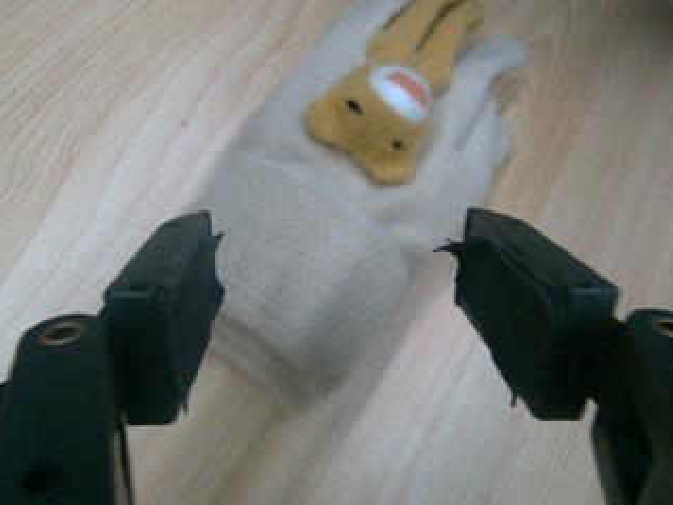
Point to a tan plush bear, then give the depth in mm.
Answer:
(381,99), 148 mm

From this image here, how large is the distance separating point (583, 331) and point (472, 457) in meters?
0.107

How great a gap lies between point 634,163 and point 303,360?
0.197 m

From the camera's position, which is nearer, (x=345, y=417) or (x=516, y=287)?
(x=516, y=287)

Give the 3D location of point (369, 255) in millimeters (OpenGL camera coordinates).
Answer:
(10, -1, -146)

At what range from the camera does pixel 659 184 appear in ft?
0.762

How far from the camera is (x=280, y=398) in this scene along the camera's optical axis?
159 mm

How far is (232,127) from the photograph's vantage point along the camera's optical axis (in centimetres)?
19.7

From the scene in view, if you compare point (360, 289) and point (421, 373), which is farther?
point (421, 373)

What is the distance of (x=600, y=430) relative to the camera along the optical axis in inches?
2.85

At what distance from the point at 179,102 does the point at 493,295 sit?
0.533 feet

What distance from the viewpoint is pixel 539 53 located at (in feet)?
0.825

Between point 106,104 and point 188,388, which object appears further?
point 106,104

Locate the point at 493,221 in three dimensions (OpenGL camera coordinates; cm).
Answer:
(3.4, 0.7, -10.1)

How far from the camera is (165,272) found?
0.078 metres

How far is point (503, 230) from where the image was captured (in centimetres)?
9.7

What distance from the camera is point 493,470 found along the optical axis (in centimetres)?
16.5
